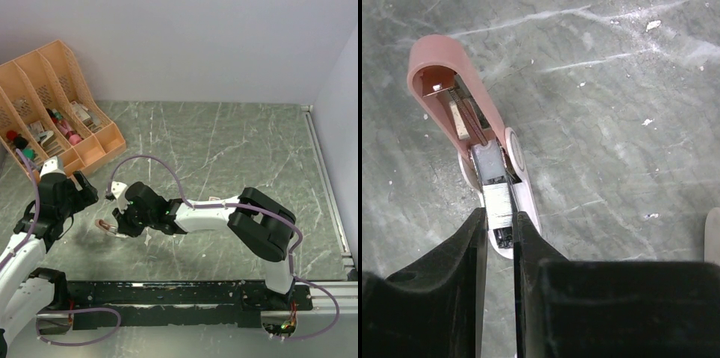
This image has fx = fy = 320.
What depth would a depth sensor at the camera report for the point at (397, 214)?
Somewhere near 7 inches.
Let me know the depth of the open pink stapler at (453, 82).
The depth is 5 inches.
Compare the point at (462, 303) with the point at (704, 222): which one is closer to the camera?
The point at (462, 303) is nearer the lens.
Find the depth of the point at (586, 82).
About 7 inches.
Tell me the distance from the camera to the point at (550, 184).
Estimated at 7 inches.
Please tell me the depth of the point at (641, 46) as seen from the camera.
About 7 inches.
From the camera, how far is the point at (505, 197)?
I'd estimate 6 inches.
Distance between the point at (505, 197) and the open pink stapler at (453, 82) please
It comes to 2 inches.
